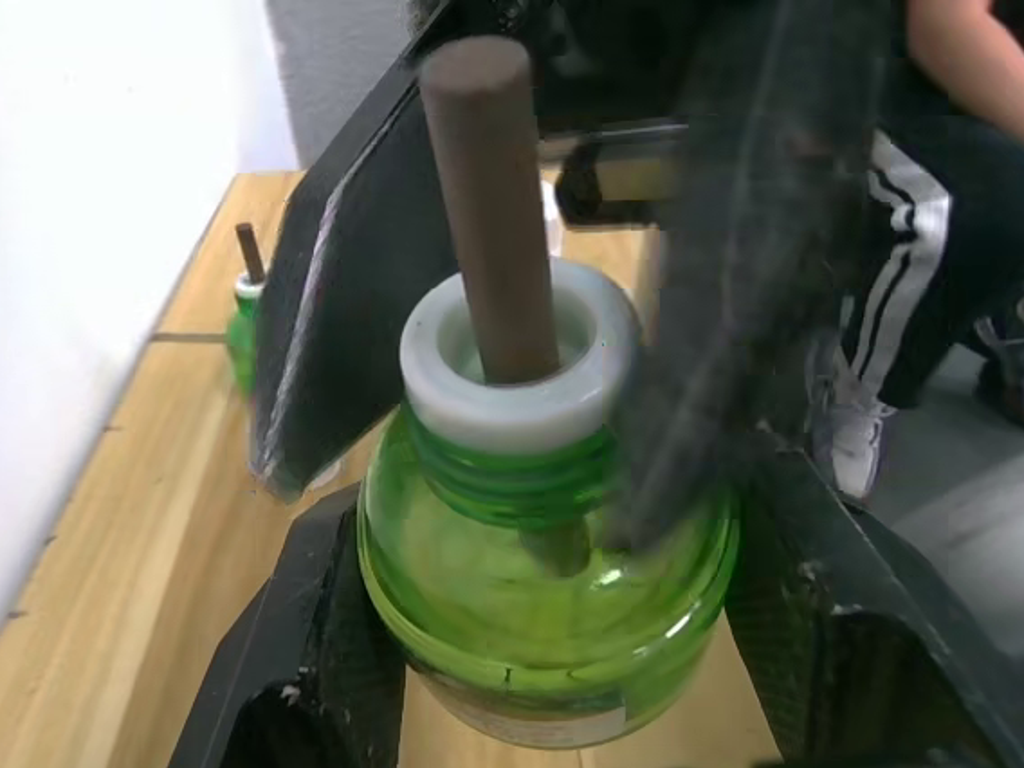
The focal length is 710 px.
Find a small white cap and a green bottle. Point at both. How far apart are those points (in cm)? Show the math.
Small white cap: pixel (545, 415), depth ≈ 6.0 cm
Green bottle: pixel (545, 653), depth ≈ 6.8 cm
Offset in the image plane ≈ 2.3 cm
Depth offset = 6.8 - 6.0 = 0.8 cm
Total distance = sqrt(offset in the image plane^2 + depth offset^2) = sqrt(2.3^2 + 0.8^2) = 2.4 cm
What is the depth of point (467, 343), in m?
0.068
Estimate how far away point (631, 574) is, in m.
0.070
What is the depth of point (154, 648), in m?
0.257
